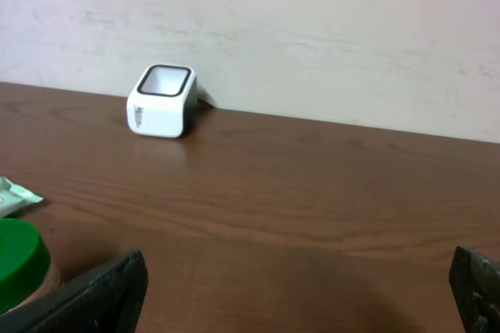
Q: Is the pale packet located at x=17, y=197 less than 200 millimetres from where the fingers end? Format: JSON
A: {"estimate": false}
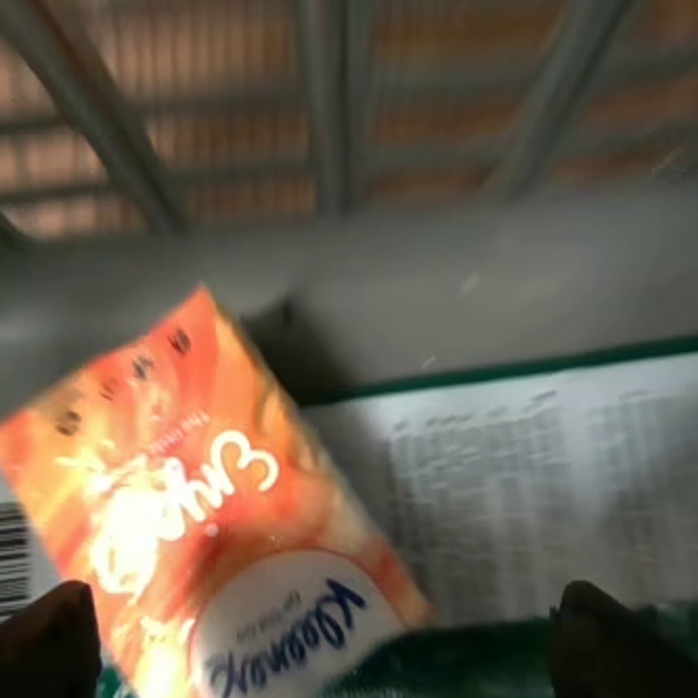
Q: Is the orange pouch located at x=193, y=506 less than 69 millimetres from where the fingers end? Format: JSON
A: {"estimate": true}
